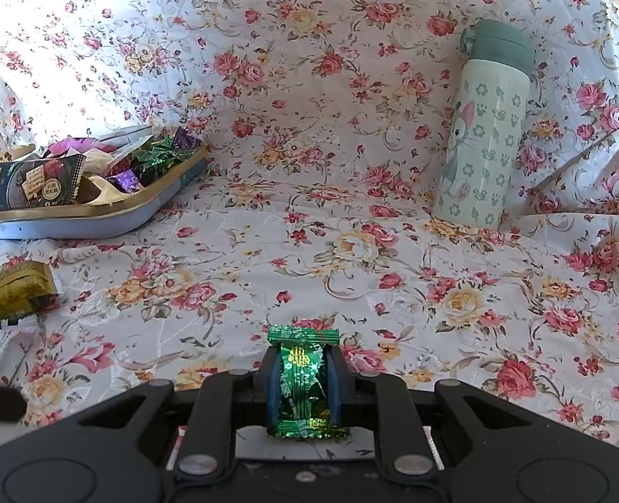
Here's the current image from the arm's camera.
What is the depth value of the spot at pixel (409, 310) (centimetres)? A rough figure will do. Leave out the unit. 20
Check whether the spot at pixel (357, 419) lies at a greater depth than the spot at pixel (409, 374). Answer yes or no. no
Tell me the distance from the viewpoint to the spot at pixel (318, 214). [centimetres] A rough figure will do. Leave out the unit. 30
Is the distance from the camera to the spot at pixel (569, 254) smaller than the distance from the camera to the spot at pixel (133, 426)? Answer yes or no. no
